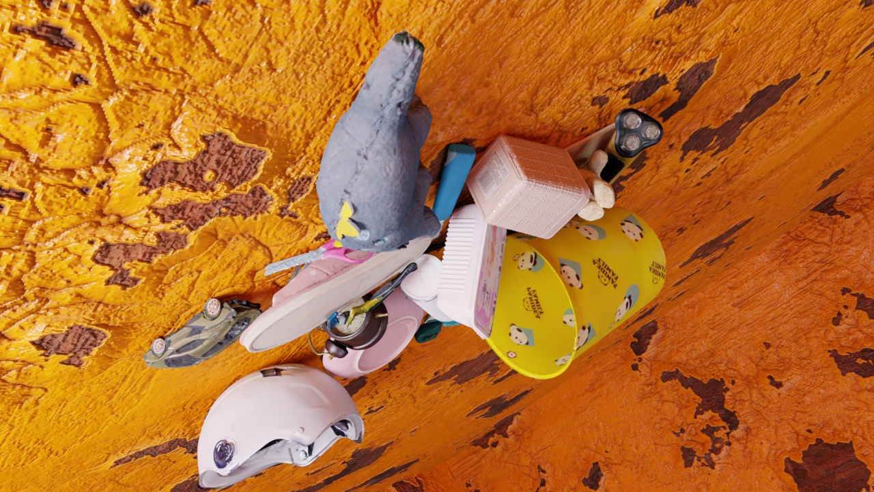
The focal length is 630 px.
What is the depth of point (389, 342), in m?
0.966
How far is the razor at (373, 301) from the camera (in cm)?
79.8
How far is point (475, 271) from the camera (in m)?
0.804
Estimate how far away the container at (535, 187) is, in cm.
74.8
